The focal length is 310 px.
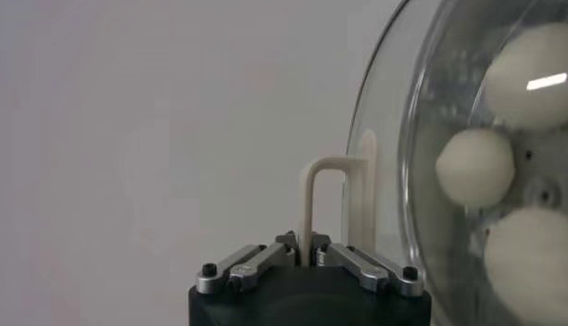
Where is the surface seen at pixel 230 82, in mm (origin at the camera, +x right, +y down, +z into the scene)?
(-92, -137, 522)

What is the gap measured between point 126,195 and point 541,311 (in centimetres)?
55.8

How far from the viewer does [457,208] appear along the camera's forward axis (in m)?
0.30

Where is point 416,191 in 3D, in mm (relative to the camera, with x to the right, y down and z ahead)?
(136, 29, 309)

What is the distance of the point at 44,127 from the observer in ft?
1.77

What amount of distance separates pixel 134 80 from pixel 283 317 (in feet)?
1.69

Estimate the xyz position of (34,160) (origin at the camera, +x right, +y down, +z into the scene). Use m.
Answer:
(-0.439, -0.004, 0.540)

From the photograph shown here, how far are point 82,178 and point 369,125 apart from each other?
50.8 centimetres

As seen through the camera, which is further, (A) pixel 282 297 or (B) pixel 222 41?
(B) pixel 222 41

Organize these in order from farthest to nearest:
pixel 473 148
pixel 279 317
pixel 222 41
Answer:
pixel 222 41
pixel 473 148
pixel 279 317

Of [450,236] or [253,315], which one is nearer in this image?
[253,315]

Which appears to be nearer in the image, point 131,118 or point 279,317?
point 279,317

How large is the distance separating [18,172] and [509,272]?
71.2 centimetres

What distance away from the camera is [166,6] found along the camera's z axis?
516mm

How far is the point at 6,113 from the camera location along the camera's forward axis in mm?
541

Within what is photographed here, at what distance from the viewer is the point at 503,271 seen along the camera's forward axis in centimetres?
21.0

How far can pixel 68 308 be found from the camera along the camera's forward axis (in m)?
0.54

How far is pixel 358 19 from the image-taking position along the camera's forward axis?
515 mm

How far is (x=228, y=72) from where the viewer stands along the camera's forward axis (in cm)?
52.1

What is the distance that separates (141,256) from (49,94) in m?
0.33

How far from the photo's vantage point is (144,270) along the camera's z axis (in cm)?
52.7

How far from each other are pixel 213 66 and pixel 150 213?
0.904 ft

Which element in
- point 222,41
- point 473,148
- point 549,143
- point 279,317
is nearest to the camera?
point 279,317
